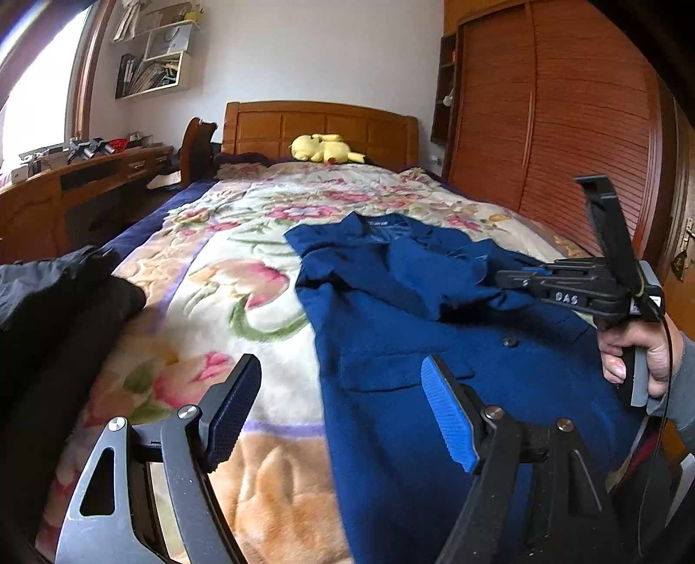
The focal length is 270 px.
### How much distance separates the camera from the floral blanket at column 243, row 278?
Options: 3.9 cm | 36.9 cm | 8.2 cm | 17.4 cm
36.9 cm

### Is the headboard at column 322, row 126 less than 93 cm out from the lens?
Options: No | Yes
No

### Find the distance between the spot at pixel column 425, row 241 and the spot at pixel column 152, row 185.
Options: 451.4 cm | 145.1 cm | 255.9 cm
145.1 cm

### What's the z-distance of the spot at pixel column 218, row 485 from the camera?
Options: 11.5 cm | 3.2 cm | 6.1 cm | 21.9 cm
11.5 cm

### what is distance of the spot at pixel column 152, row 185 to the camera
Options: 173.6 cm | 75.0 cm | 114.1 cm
114.1 cm

